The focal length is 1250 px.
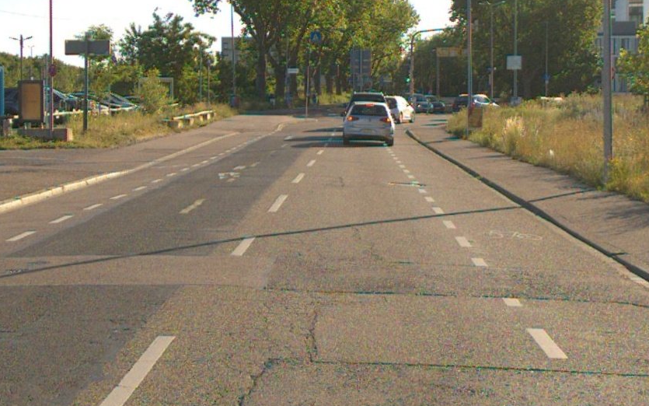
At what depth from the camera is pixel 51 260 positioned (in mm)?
11487

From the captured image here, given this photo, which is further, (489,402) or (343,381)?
(343,381)

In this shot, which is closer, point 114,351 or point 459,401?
point 459,401

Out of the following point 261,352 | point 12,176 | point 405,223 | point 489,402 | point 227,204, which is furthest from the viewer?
point 12,176

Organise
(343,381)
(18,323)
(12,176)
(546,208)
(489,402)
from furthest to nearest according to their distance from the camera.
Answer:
(12,176) → (546,208) → (18,323) → (343,381) → (489,402)

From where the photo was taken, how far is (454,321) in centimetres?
872

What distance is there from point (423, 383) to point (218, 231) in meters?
7.11

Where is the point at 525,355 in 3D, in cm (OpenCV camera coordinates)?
(120, 87, 763)

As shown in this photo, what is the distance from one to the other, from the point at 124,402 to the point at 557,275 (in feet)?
18.6

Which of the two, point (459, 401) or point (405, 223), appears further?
point (405, 223)

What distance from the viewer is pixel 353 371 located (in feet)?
23.4

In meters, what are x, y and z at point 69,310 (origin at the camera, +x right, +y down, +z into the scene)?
(-1.79, 0.72, 8.87)

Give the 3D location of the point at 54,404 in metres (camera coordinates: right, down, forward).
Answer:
(-1.33, 0.94, 6.24)

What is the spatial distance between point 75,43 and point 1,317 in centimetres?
3577

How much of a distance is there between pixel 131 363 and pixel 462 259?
5323 millimetres

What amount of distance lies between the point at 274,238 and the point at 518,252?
252cm

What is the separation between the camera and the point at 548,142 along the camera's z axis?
1156 inches

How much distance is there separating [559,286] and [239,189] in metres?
9.54

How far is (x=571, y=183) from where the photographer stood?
829 inches

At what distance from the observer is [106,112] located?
160ft

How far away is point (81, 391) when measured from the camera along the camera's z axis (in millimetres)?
6515

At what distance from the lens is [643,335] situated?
27.6 feet

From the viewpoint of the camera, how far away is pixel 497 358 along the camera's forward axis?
753cm
